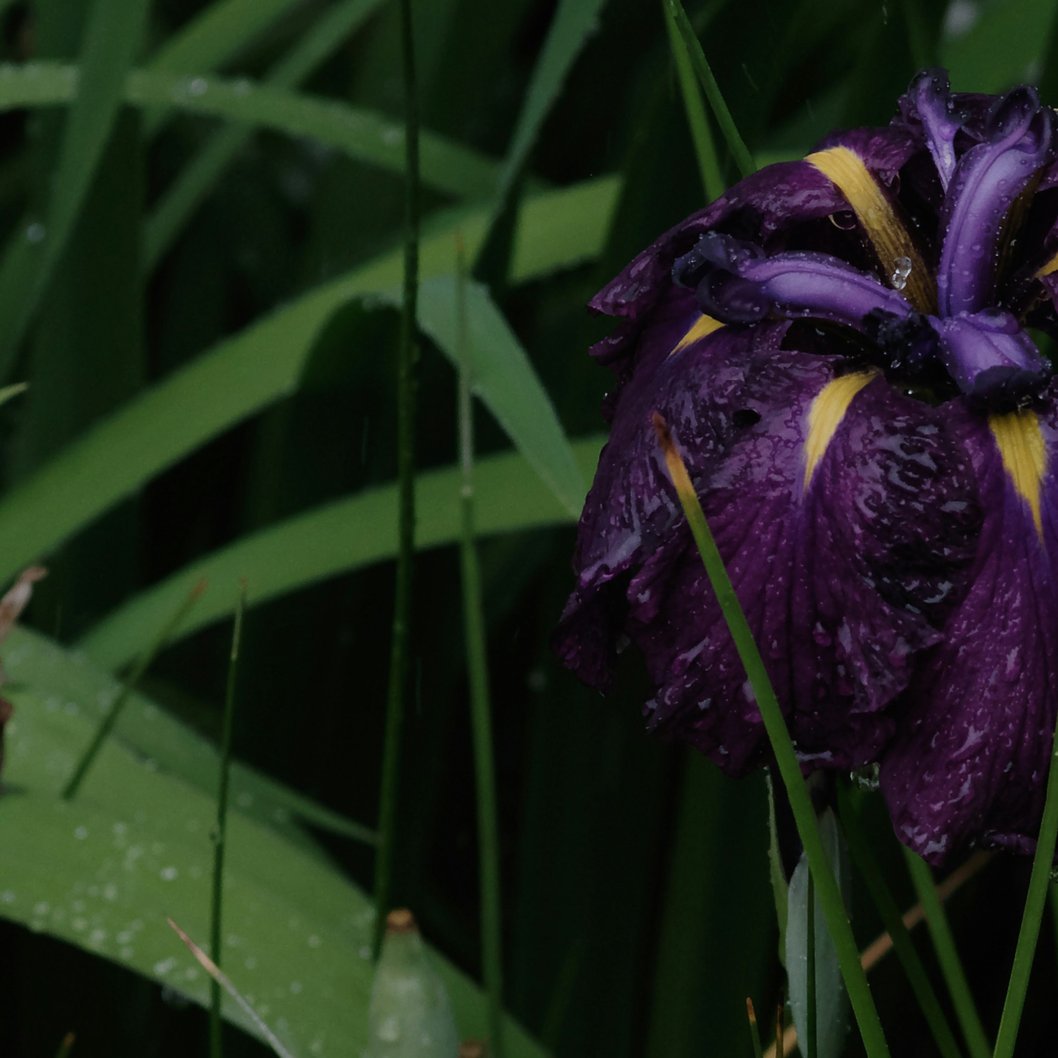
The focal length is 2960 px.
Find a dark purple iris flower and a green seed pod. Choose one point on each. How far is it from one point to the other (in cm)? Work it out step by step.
Dark purple iris flower: at (941, 464), depth ≈ 45.6 cm
Green seed pod: at (410, 1037), depth ≈ 56.6 cm
Offset in the image plane ≈ 14.5 cm
Depth offset = 56.6 − 45.6 = 11.0 cm
Total distance = √(offset in the image plane² + depth offset²) = √(14.5² + 11.0²) = 18.2 cm
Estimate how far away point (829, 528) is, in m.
0.45
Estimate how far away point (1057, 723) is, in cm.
44.1
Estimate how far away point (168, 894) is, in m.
0.62
